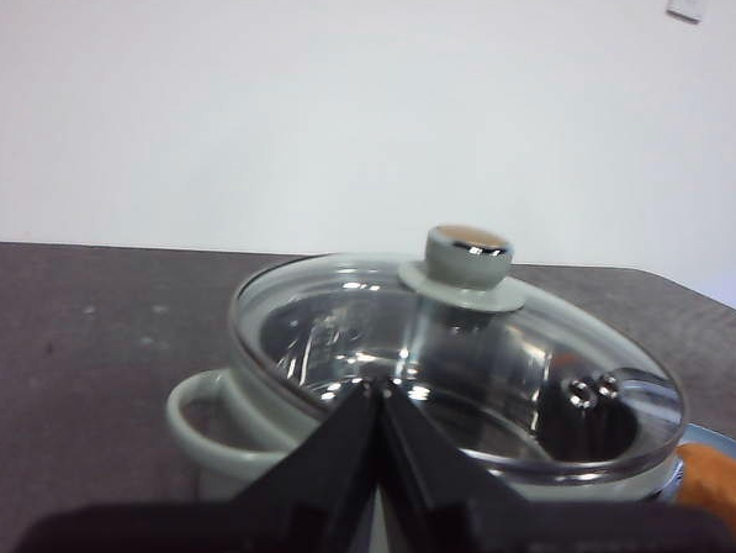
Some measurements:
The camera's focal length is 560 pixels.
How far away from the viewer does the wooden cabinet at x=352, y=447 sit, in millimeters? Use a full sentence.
I can't answer that: there isn't a wooden cabinet in the photo.
Find the lid. Give the pixel, then the depth in millimeters.
x=343, y=336, 373 mm
